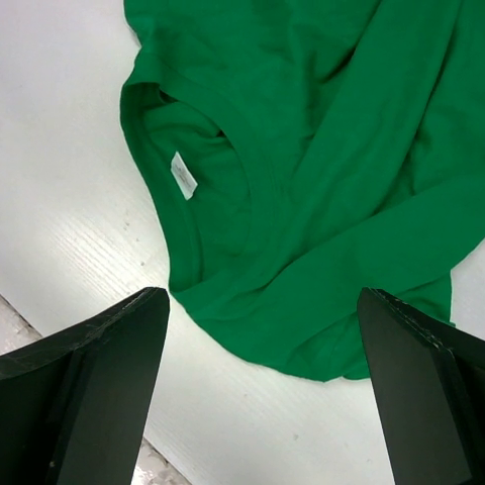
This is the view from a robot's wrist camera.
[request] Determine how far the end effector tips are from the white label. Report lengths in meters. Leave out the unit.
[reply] 0.191
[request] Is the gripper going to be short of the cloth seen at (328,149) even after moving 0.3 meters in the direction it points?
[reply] No.
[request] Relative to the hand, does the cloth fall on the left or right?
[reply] right
